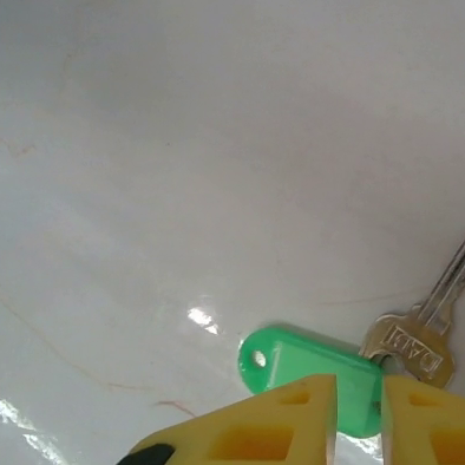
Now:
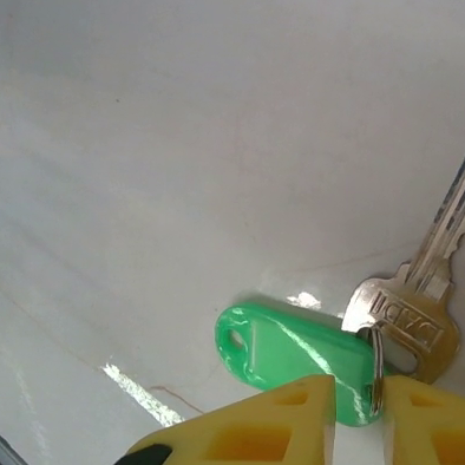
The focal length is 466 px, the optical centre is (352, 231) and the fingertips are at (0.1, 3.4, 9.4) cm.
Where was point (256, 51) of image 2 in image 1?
[306, 125]
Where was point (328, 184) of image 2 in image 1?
[357, 237]
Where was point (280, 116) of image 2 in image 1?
[320, 178]
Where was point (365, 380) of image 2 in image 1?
[375, 397]
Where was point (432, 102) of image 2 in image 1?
[449, 185]
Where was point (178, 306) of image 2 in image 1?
[201, 327]
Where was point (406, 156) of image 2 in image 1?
[425, 222]
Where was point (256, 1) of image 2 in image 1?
[311, 87]
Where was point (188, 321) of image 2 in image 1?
[209, 342]
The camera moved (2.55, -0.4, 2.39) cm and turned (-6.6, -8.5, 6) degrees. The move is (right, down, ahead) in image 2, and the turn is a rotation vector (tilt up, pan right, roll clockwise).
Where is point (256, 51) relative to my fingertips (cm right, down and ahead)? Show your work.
Same point in image 1: (306, 125)
Lens distortion: small
Corrected for the turn = (306, 125) rotated by (6.6, 8.5, -6) degrees = (361, 69)
Shift in x = 361 − 256 = 105 px
Pixels from centre = 361 − 352 = 9 px
Depth = (focal length × move right − pixels from centre × move ahead) / shift = (466 × 2.55 − 9 × 2.39) / 105 = (1188.3 − 21.51) / 105 = 1166.79 / 105 = 11.1 cm
Right of the camera = (x − centre x) × depth / focal length = (256 − 352) × 11.1 / 466 = -2.3 cm
Down from the camera = (y − centre y) × depth / focal length = (51 − 231) × 11.1 / 466 = -4.3 cm
From the fingertips = (right, down, depth) − fingertips = (-2.3, -4.3, 11.1) − (0.1, 3.4, 9.4) = (-2.4, -7.7, 1.7) cm
Between the fingers? no
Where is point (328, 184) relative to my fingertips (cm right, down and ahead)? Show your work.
Same point in image 1: (357, 237)
Lens distortion: small
Corrected for the turn = (357, 237) rotated by (6.6, 8.5, -6) degrees = (425, 179)
Shift in x = 425 − 328 = 97 px
Pixels from centre = 425 − 352 = 73 px
Depth = (focal length × move right − pixels from centre × move ahead) / shift = (466 × 2.55 − 73 × 2.39) / 97 = (1188.3 − 174.47) / 97 = 1013.83 / 97 = 10.5 cm
Right of the camera = (x − centre x) × depth / focal length = (328 − 352) × 10.5 / 466 = -0.5 cm
Down from the camera = (y − centre y) × depth / focal length = (184 − 231) × 10.5 / 466 = -1.1 cm
From the fingertips = (right, down, depth) − fingertips = (-0.5, -1.1, 10.5) − (0.1, 3.4, 9.4) = (-0.6, -4.5, 1.1) cm
Between the fingers? no
